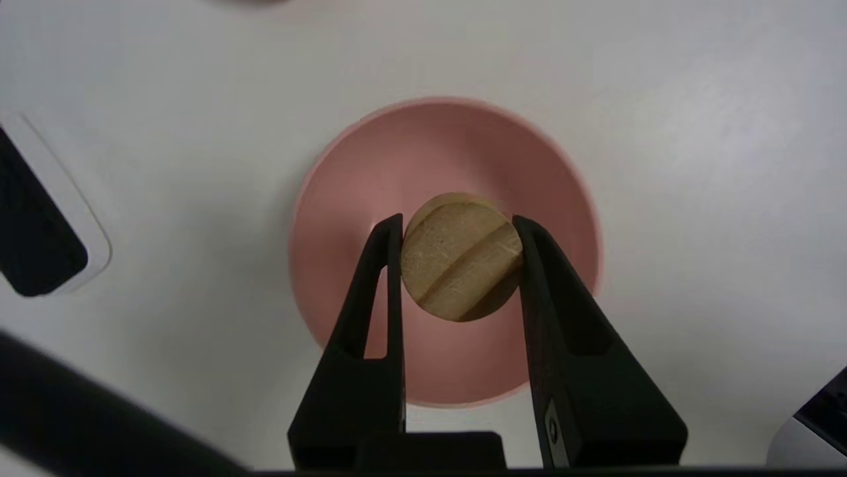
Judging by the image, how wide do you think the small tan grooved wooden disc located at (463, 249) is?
2.9cm

